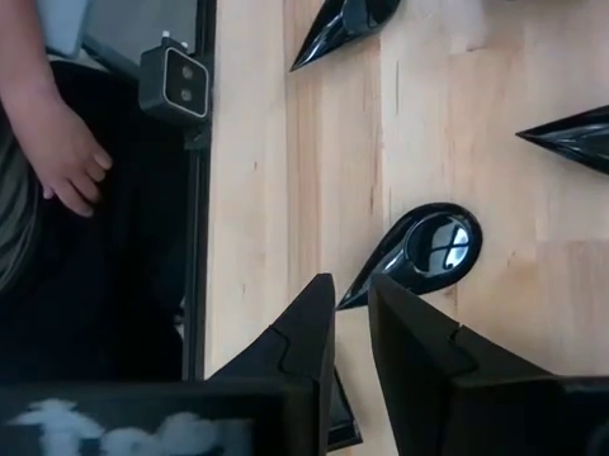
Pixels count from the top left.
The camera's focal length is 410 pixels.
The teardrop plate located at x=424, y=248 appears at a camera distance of 10 inches.
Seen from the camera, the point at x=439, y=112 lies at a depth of 10 inches.
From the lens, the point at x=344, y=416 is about 10 inches away.
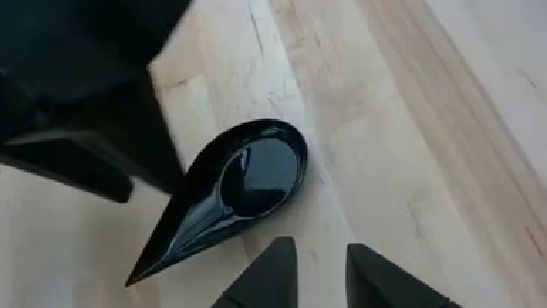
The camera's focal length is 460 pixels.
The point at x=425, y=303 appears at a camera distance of 3 inches.
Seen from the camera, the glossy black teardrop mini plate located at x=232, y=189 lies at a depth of 8 inches.
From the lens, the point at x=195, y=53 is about 10 inches away.
